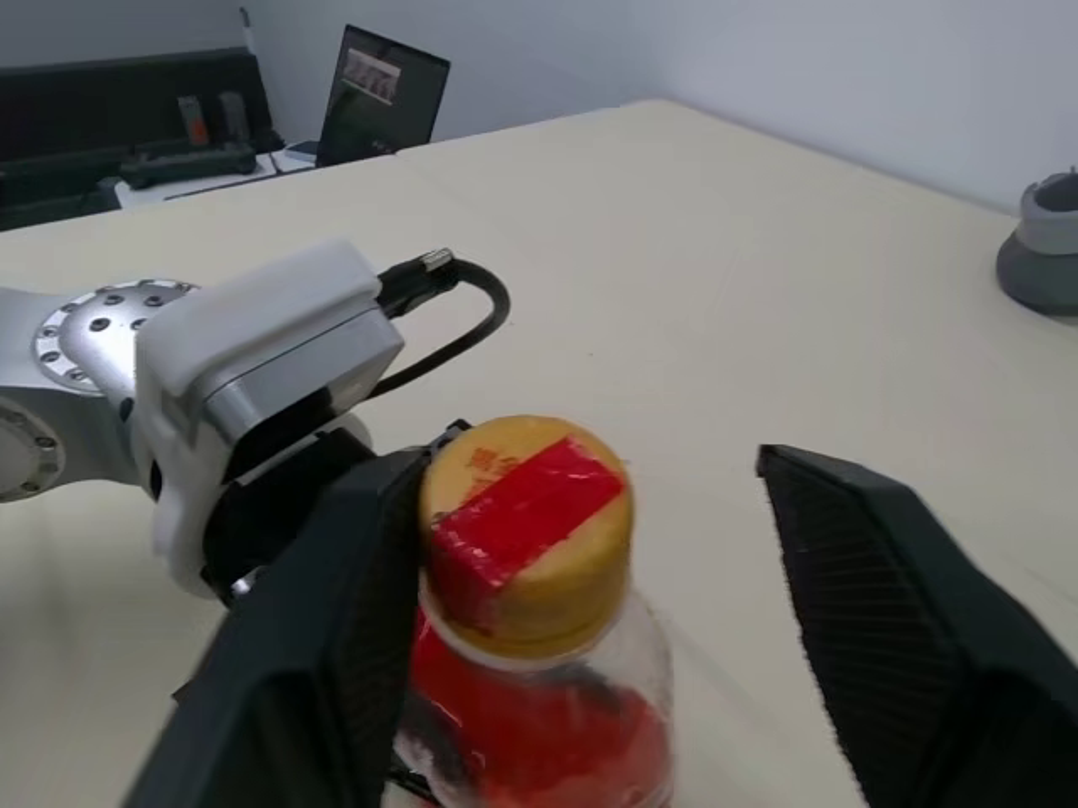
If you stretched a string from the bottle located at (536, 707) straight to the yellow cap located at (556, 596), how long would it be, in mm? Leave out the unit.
38
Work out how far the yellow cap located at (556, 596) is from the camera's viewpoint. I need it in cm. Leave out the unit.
8.0
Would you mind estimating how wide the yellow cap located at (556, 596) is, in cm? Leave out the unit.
2.6
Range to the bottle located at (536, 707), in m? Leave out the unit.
0.107
